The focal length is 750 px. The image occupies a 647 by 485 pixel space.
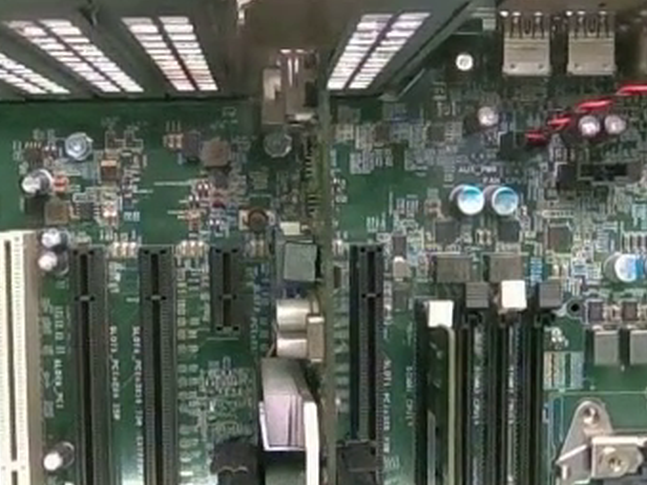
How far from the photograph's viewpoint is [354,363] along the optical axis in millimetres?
223

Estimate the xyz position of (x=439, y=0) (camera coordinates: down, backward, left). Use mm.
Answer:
(-38, -121, -18)

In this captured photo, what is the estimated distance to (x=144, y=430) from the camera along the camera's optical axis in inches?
8.66

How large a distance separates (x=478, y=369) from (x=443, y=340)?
29 mm

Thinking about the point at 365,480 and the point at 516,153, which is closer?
the point at 365,480

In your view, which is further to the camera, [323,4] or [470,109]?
[470,109]

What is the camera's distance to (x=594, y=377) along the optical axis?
0.230 metres

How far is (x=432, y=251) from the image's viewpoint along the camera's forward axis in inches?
8.85

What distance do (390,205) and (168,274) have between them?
0.223 ft

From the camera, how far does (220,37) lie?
0.142m

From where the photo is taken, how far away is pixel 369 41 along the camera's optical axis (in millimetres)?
148

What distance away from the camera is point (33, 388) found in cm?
21.1

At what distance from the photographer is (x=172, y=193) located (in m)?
0.219

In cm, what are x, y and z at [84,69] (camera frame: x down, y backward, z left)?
(-4.0, -16.9, 5.5)

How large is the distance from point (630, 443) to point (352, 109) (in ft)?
0.421

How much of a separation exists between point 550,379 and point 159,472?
12.0 centimetres

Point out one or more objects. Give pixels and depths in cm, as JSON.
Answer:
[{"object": "card", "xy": [292, 445], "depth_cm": 13.9}, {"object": "green motherboard", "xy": [176, 186], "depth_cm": 21.9}]
